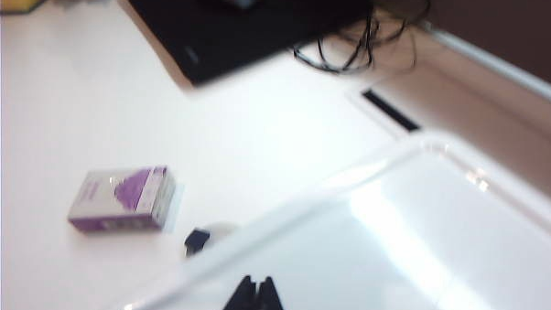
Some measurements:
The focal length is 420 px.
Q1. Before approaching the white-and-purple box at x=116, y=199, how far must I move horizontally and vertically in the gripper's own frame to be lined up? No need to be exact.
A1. Move 15 cm left and 16 cm down.

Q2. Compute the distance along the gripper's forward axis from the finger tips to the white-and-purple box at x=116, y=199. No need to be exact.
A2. Still 21 cm.

